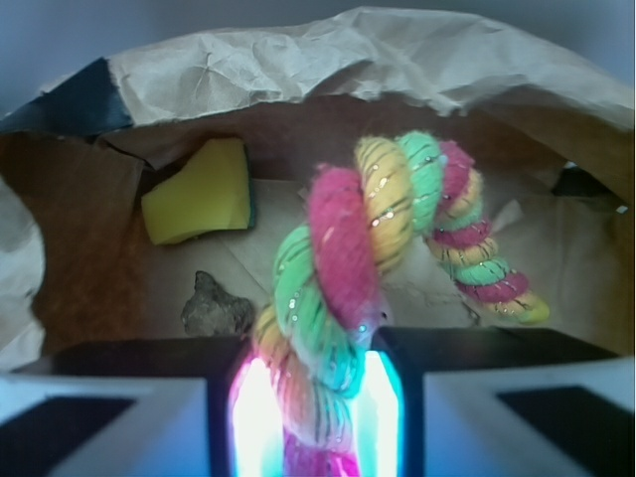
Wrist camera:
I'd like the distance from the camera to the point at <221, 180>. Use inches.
8.8 in
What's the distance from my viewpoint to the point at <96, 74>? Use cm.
9.9 cm
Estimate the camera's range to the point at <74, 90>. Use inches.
4.0 in
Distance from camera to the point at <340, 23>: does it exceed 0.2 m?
nope
